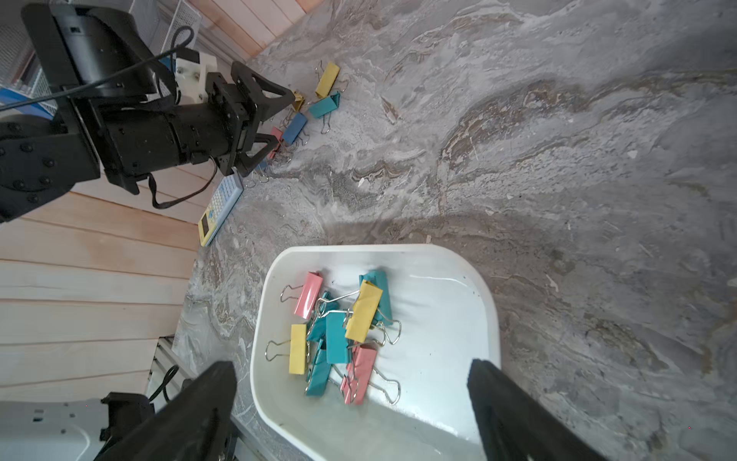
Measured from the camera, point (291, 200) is forty-three centimetres away.
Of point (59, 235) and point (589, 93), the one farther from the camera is point (59, 235).
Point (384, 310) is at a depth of twenty-six centimetres.
